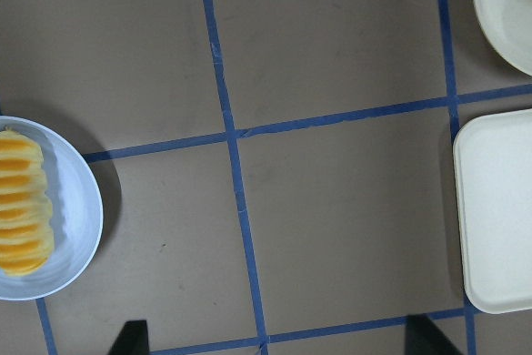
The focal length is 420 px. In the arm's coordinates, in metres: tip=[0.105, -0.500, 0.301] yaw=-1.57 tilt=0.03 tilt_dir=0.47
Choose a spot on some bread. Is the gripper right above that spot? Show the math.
Bread: at (17, 207)
Spot straight below the gripper: (259, 204)
Gap right in the image ≈ -0.245 m
Gap up in the image ≈ 0.010 m
Image right, in the arm's axes = (cos(yaw), sin(yaw)) = (cos(-1.57), sin(-1.57)) = (0.001, -1.000)
Image up, in the arm's axes = (-sin(yaw), cos(yaw)) = (1.000, 0.001)
Move = gap right · image right + gap up · image up = -0.245 · (0.001, -1.000) + 0.010 · (1.000, 0.001) = (0.010, 0.245) m
Goal = tip + move = (0.105, -0.500) + (0.010, 0.245) = (0.115, -0.255) m
Length of the move = √(0.010² + 0.245²) = 0.245 m
Lined up (within 0.02 m)? 0.245 ≥ 0.02, so no
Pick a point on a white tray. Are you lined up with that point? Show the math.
White tray: at (492, 147)
Spot straight below the gripper: (259, 204)
Gap right in the image ≈ 0.253 m
Gap up in the image ≈ 0.056 m
Image right, in the arm's axes = (cos(yaw), sin(yaw)) = (cos(-1.57), sin(-1.57)) = (0.001, -1.000)
Image up, in the arm's axes = (-sin(yaw), cos(yaw)) = (1.000, 0.001)
Move = gap right · image right + gap up · image up = 0.253 · (0.001, -1.000) + 0.056 · (1.000, 0.001) = (0.056, -0.253) m
Goal = tip + move = (0.105, -0.500) + (0.056, -0.253) = (0.161, -0.753) m
Length of the move = √(0.056² + (-0.253)²) = 0.259 m
Lined up (within 0.02 m)? 0.259 ≥ 0.02, so no
